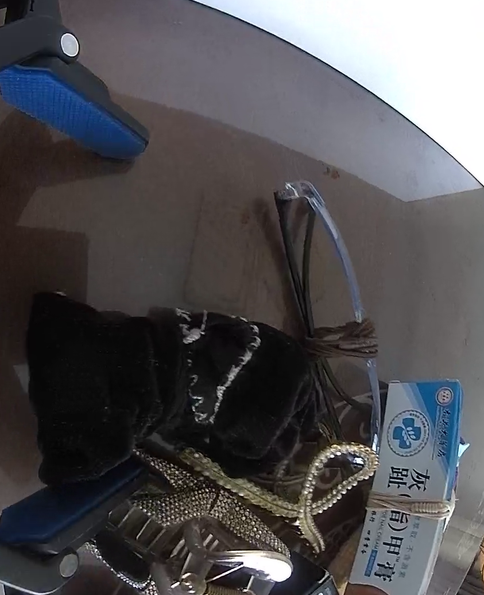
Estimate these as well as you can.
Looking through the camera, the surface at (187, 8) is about 13 cm away.
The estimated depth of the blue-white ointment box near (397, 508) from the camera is 15 cm.
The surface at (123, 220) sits 12 cm from the camera.
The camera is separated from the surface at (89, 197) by 12 cm.
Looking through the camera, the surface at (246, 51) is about 15 cm away.
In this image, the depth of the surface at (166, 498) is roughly 10 cm.
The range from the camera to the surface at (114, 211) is 12 cm.
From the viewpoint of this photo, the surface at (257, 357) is 11 cm away.
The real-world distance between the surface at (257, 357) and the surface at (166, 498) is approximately 6 cm.
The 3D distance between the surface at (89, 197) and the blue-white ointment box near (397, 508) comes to 21 cm.
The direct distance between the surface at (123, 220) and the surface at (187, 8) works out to 12 cm.
